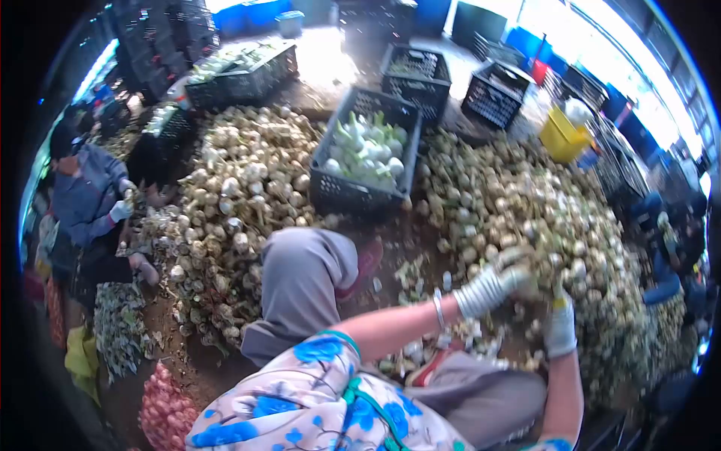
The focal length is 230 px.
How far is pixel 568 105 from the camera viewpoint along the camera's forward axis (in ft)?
2.744

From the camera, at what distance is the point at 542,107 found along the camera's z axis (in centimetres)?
142.7

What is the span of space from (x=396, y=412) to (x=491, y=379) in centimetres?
22.4

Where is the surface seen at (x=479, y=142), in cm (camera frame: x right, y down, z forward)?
(49.6, -41.0, 98.1)

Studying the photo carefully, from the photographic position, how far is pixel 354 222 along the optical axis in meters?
0.842

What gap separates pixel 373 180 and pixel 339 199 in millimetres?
130

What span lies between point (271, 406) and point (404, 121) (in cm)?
96.9

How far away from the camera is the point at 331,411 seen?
0.155 metres

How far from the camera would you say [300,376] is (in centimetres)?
19.1

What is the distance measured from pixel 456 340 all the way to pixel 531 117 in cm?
155.5

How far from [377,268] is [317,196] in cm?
32.1

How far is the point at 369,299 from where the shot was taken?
75.2 cm

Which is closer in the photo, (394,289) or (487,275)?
(487,275)

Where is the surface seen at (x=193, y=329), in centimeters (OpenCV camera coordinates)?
(-71.8, 39.8, 62.3)

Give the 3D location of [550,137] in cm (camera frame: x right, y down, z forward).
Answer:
(111.8, -57.7, 108.8)

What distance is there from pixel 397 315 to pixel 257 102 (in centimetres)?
126.0

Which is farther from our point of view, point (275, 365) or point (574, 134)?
point (574, 134)

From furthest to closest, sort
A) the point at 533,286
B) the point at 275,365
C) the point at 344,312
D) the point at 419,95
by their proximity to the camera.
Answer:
the point at 419,95, the point at 344,312, the point at 533,286, the point at 275,365

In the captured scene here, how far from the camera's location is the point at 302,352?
24.0 cm

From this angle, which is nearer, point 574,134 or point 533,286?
point 533,286

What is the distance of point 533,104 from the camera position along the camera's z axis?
1405 millimetres

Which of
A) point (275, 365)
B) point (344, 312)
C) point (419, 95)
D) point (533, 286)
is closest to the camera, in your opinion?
point (275, 365)

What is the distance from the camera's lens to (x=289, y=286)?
1.024 ft
